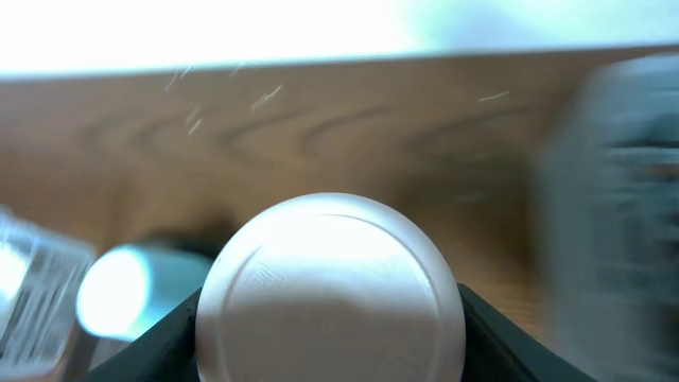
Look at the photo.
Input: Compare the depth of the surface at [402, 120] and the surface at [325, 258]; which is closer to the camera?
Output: Closer: the surface at [325, 258]
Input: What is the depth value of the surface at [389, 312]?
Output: 3 inches or so.
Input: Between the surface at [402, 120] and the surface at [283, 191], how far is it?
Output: Looks like 5 inches.
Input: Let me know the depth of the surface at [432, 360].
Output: Somewhere near 3 inches.
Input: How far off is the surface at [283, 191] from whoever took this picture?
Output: The surface at [283, 191] sits about 13 inches away.
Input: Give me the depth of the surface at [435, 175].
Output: Around 12 inches.
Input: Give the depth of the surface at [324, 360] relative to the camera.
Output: Approximately 3 inches.
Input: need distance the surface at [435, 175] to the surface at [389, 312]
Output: That's roughly 10 inches.
